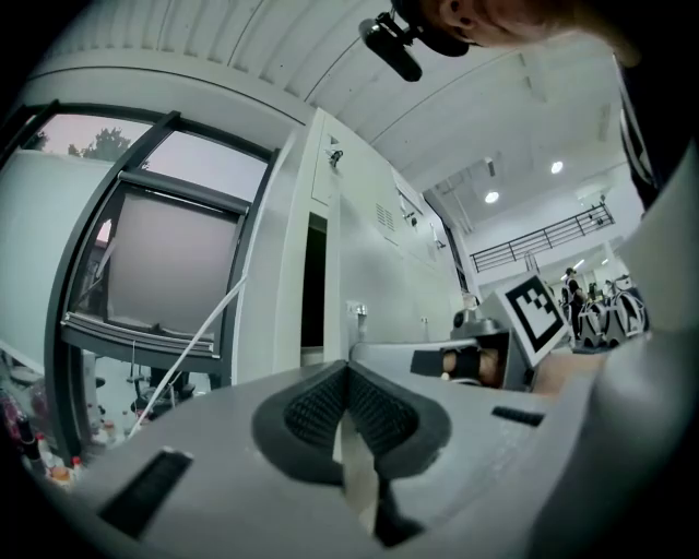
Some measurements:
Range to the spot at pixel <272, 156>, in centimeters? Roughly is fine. About 107 centimeters
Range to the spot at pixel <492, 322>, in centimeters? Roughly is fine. About 11 centimeters
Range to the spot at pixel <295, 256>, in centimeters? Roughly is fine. About 20 centimeters
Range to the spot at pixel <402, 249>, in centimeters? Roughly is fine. About 42 centimeters
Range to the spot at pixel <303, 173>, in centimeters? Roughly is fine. About 26 centimeters
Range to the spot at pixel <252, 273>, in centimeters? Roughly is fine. About 38 centimeters
